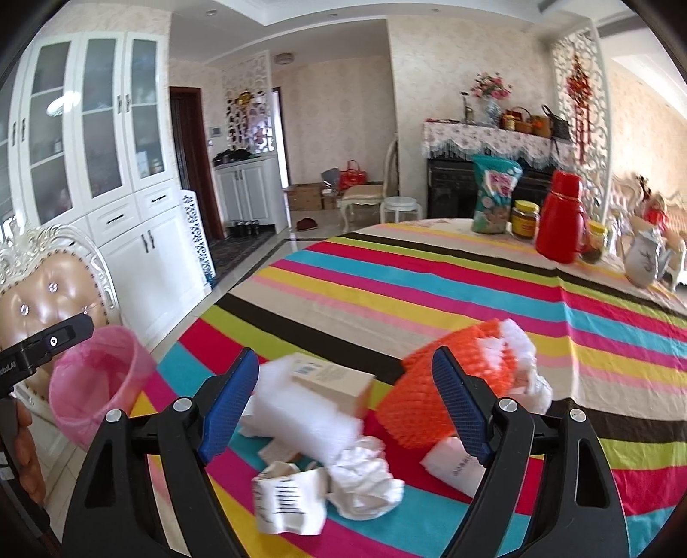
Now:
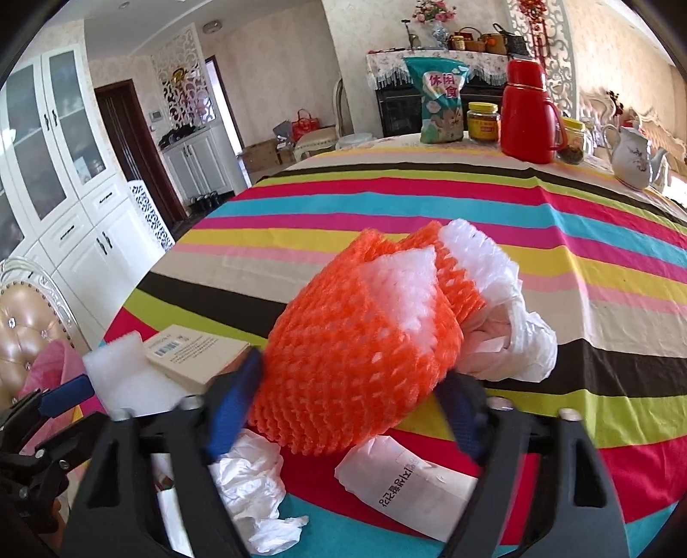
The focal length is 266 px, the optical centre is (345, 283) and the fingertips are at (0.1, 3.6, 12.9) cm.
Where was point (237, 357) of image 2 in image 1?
[367, 384]
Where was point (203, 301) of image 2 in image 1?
[302, 337]
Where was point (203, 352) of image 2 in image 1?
[343, 377]
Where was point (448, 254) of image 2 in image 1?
[503, 339]
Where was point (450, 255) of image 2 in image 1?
[504, 339]
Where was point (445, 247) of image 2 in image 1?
[502, 336]
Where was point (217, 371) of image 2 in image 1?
[361, 389]
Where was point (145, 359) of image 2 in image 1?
[292, 376]
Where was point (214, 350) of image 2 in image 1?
[352, 377]
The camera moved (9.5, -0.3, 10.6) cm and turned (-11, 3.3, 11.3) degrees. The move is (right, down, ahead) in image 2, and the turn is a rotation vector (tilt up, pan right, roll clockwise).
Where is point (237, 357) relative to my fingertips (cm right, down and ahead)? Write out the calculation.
In image 1: (367, 384)
Lens distortion: too large to triangulate
Depth by eye ≈ 15.6 cm
Right of the camera ≈ -7.0 cm
Down from the camera ≈ 4.7 cm
Offset = (right, down, depth) - fingertips = (-7.0, 4.7, 15.6) - (0.1, 3.6, 12.9) = (-7.1, 1.1, 2.7) cm
Between the fingers? no
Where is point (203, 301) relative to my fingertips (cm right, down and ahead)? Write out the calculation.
In image 1: (302, 337)
Lens distortion: too large to triangulate
Depth by eye ≈ 29.2 cm
Right of the camera ≈ -17.4 cm
Down from the camera ≈ 2.2 cm
Offset = (right, down, depth) - fingertips = (-17.4, 2.2, 29.2) - (0.1, 3.6, 12.9) = (-17.5, -1.4, 16.3) cm
Between the fingers? no
